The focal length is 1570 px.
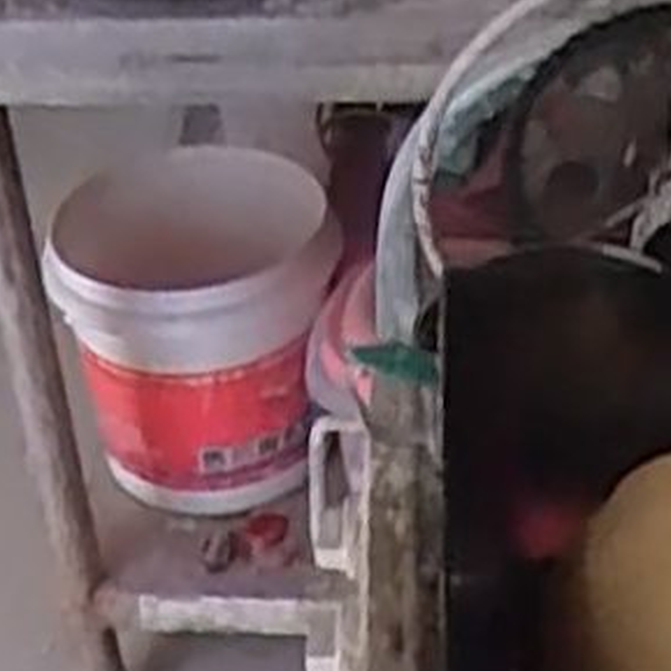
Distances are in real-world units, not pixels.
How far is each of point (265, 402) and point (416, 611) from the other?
24.84 inches

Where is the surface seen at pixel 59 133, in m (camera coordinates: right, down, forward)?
(-0.263, -0.192, 1.490)

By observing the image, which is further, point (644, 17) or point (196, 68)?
point (196, 68)

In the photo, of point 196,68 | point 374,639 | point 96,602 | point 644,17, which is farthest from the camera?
point 96,602

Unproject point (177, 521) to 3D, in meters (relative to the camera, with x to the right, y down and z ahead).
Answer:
(-0.143, 0.168, 1.411)

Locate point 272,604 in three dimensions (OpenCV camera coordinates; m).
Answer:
(-0.054, 0.232, 1.343)

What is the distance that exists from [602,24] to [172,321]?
0.52m

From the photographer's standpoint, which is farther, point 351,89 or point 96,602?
point 96,602

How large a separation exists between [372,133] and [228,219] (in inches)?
6.36

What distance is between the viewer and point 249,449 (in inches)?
54.37

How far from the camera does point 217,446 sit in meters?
1.38

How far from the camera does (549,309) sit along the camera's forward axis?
25.10 inches

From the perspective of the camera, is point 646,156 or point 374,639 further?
point 646,156

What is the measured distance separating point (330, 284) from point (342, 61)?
0.42 meters

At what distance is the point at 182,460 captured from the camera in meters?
1.39

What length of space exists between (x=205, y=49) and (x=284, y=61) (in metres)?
0.05

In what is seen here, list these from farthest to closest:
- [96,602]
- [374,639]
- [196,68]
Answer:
1. [96,602]
2. [196,68]
3. [374,639]

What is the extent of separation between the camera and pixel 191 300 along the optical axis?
1.25 m

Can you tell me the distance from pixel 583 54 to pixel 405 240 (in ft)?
0.56

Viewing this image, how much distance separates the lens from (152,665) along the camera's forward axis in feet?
5.02

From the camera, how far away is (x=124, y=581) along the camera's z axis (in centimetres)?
136.2

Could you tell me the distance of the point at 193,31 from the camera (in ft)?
3.05

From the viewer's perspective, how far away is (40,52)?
97.0cm
